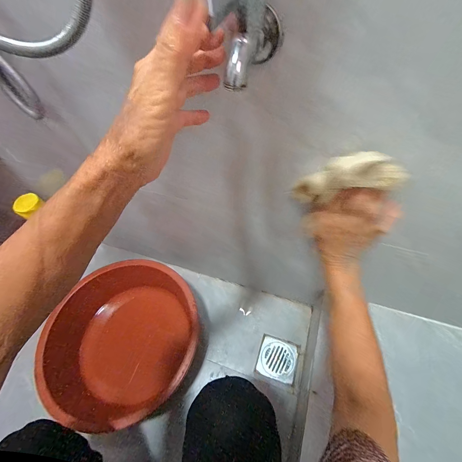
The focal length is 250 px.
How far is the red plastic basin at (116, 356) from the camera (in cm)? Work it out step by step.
Edge pixels: (116, 262), (116, 430)
Actual size ≈ 44.7 cm
Size in the image = 430 - 262 = 168 px
Distance = focal length * actual size / size in the image = 250 * 44.7 / 168 = 66.5 cm
